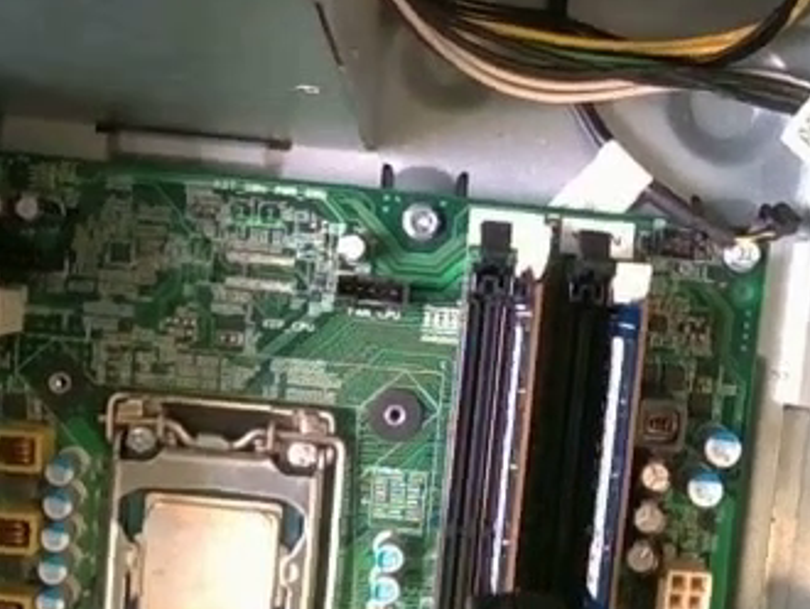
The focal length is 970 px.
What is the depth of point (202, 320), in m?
0.216
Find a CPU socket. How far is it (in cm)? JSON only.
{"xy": [227, 524], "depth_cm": 21.4}
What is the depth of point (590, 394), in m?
0.203
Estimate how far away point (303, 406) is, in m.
0.217
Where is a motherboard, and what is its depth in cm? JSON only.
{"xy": [96, 455], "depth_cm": 21.5}
